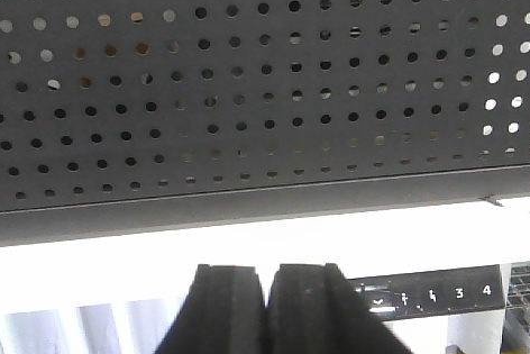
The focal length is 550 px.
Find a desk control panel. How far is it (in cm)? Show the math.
Location: (437, 296)
Endpoints: (425, 272), (430, 316)
Apparent size = √((430 − 425)² + (316 − 272)²) = 44 px
Actual size ≈ 2.6 cm
Distance = focal length × actual size / apparent size = 550 × 2.6 / 44 = 32.5 cm
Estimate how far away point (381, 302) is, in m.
0.33
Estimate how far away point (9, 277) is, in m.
0.32
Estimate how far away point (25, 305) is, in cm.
31.7
